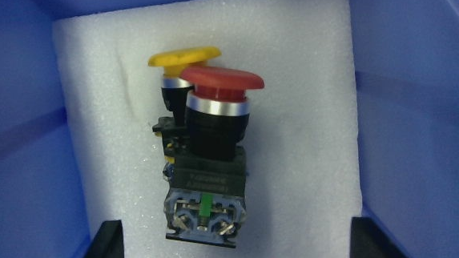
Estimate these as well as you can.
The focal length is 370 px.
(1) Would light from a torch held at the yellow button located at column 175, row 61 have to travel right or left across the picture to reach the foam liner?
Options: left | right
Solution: right
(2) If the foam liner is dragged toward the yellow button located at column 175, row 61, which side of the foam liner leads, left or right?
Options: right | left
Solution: left
